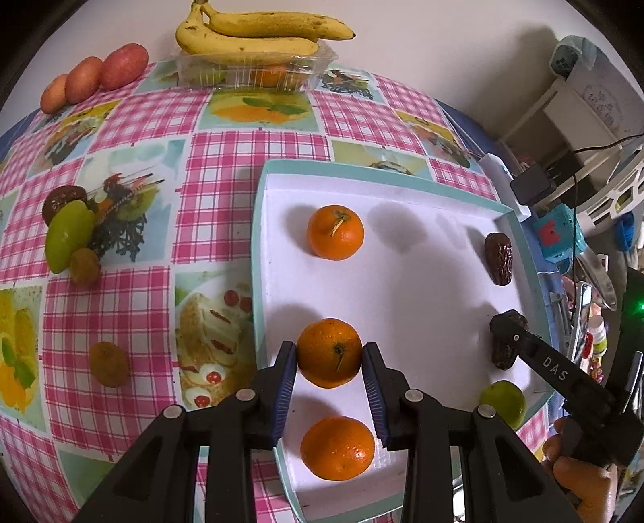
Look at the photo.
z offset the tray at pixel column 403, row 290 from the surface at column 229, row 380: 50 mm
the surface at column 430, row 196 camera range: 210 mm
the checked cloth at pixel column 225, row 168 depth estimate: 171 mm
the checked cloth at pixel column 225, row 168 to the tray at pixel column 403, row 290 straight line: 169 mm
